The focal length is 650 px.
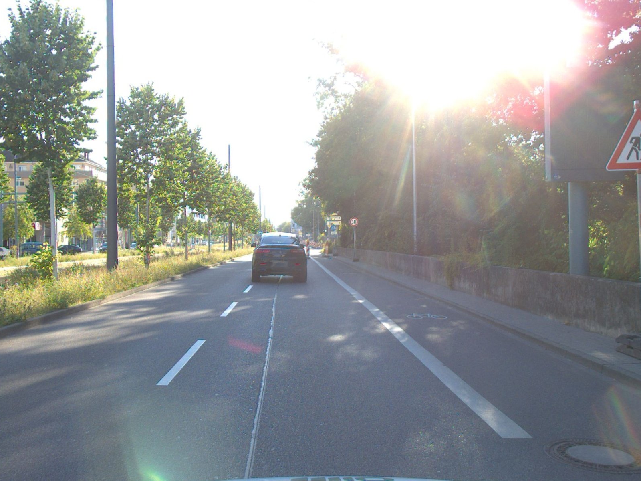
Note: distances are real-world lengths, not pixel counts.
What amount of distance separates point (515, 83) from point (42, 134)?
11.5 m

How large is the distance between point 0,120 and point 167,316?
256 inches

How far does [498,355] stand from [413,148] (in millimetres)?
19915

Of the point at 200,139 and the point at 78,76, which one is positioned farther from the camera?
the point at 200,139

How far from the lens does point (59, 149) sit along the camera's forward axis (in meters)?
15.5

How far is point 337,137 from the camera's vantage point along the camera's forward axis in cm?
4006

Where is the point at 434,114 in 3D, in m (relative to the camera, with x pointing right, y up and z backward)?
(5.06, 5.33, -28.70)

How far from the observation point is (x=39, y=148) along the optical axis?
15213 millimetres

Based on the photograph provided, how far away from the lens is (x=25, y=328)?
411 inches

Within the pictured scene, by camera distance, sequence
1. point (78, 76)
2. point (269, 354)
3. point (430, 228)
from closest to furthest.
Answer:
point (269, 354) → point (78, 76) → point (430, 228)

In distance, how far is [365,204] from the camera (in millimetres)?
41607

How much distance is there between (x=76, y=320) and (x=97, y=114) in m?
6.20

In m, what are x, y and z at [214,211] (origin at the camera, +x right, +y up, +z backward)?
(-7.62, 2.03, -46.39)

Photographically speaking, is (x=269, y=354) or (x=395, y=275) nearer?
(x=269, y=354)

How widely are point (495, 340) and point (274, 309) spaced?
18.4 ft

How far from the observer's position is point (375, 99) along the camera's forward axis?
2833cm

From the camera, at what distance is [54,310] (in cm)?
1249

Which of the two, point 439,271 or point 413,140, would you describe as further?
point 413,140

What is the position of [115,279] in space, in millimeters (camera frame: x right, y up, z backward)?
(-5899, -1063, -18560)

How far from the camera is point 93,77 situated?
16090 mm

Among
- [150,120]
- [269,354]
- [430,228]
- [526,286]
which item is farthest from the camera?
[430,228]

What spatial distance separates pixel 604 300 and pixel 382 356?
12.0 feet

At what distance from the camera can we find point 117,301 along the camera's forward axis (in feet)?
51.6
